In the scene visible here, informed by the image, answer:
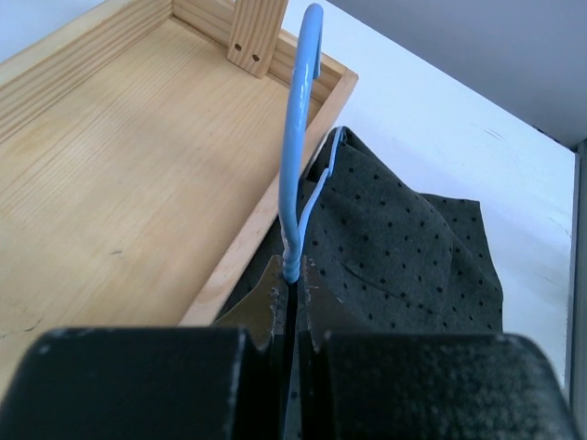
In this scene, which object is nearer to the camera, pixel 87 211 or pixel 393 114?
pixel 87 211

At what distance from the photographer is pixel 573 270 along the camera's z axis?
42.8 centimetres

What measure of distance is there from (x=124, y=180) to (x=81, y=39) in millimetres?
126

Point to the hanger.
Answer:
[299, 137]

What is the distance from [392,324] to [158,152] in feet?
0.829

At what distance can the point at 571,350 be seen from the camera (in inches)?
14.73

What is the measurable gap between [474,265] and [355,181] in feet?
0.476

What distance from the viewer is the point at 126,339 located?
0.035m

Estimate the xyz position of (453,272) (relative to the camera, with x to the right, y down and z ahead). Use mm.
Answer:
(152, 49, 346)

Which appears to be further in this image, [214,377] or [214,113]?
[214,113]

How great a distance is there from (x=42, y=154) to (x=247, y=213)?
17.3cm

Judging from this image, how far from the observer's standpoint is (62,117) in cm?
31.7

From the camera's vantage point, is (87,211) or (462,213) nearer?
(87,211)

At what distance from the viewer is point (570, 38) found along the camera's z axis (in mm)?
492

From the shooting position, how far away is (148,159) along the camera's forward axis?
12.70 inches

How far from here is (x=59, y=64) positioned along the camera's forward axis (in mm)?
301

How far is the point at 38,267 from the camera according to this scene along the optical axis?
259 millimetres

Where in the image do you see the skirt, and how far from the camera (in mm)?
(406,249), 330 mm

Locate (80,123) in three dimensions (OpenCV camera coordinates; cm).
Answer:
(-18.8, -8.5, 31.9)
